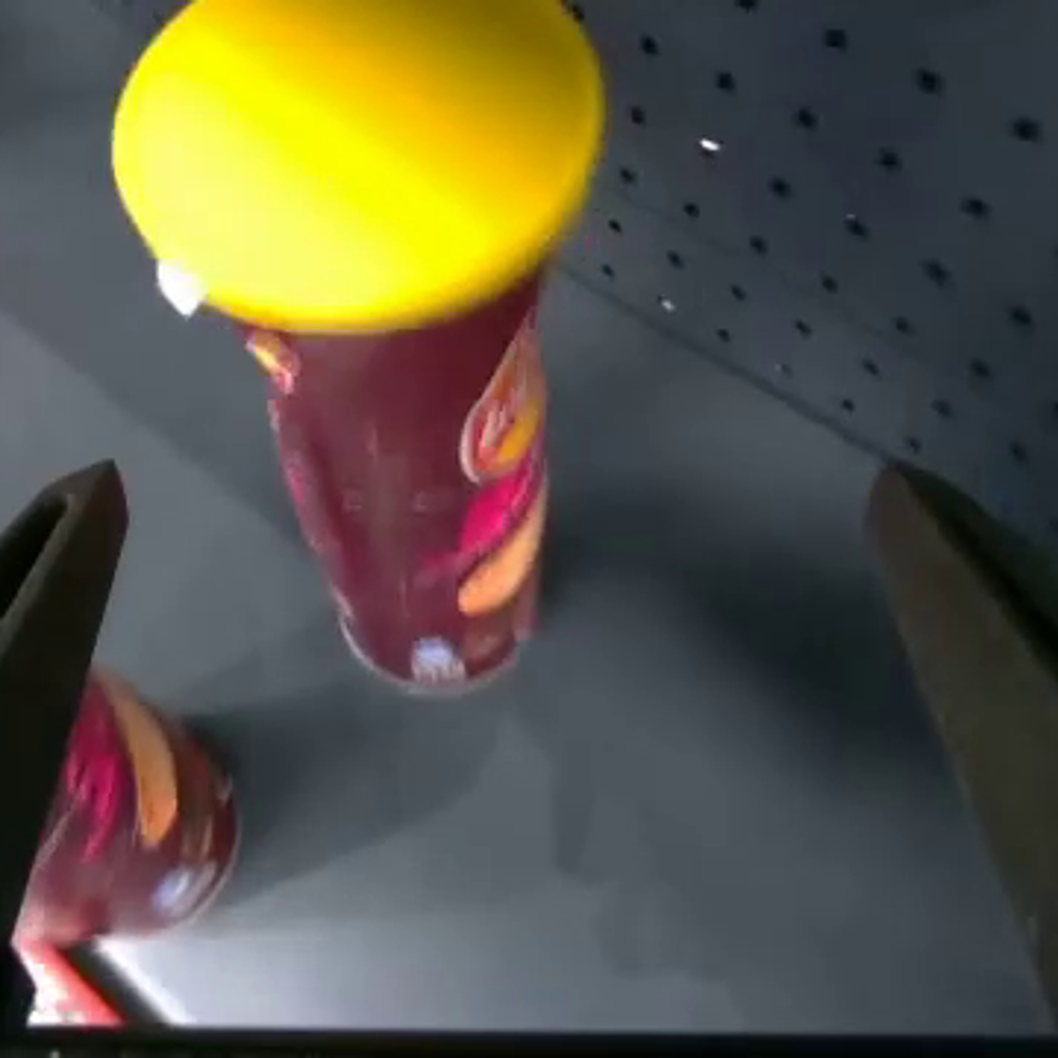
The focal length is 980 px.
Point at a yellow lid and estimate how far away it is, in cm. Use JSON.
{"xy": [357, 136], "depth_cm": 13.9}
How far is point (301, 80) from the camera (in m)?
0.144
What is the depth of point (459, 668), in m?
0.295
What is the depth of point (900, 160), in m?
0.264
